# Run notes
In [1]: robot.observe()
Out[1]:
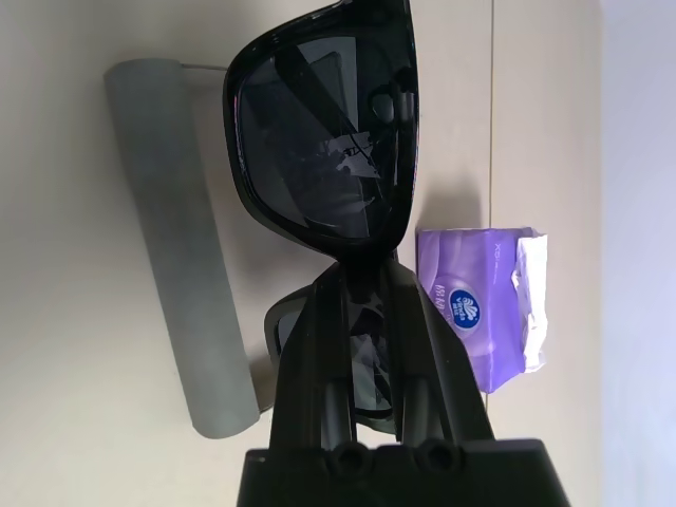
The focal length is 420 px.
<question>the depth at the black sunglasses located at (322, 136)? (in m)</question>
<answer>roughly 0.108 m</answer>
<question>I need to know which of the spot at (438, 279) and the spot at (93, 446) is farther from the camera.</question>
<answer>the spot at (438, 279)</answer>
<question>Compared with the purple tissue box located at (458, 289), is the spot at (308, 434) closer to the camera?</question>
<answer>yes</answer>
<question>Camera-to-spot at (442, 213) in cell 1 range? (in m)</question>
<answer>roughly 0.368 m</answer>
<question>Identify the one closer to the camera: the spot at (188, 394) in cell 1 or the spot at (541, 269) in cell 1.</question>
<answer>the spot at (188, 394) in cell 1</answer>
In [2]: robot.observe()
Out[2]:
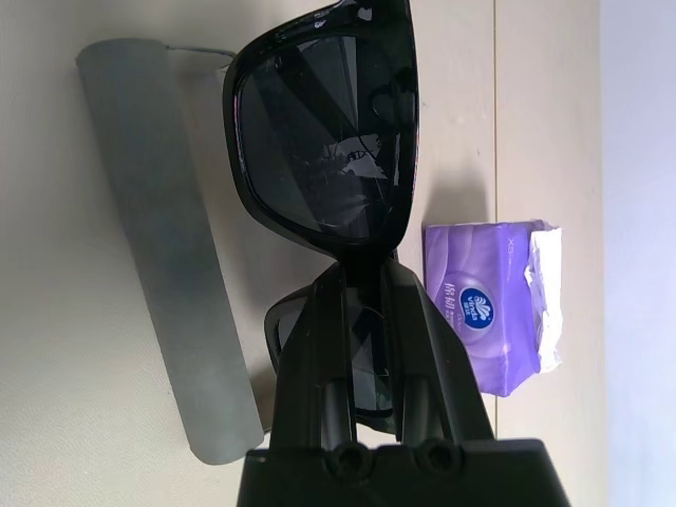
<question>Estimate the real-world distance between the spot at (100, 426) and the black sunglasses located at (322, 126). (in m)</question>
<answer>roughly 0.135 m</answer>
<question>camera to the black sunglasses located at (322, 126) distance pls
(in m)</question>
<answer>roughly 0.108 m</answer>
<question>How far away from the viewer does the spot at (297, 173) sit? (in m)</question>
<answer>roughly 0.115 m</answer>
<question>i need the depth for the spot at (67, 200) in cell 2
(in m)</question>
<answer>roughly 0.146 m</answer>
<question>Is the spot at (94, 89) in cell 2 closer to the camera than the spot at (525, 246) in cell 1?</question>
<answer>yes</answer>
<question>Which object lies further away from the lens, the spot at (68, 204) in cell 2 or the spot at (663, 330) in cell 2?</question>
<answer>the spot at (663, 330) in cell 2</answer>
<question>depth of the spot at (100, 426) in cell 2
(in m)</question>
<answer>roughly 0.152 m</answer>
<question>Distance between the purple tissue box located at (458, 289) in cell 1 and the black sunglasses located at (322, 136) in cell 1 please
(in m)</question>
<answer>roughly 0.227 m</answer>
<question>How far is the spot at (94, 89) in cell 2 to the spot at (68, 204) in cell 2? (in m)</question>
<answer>roughly 0.043 m</answer>
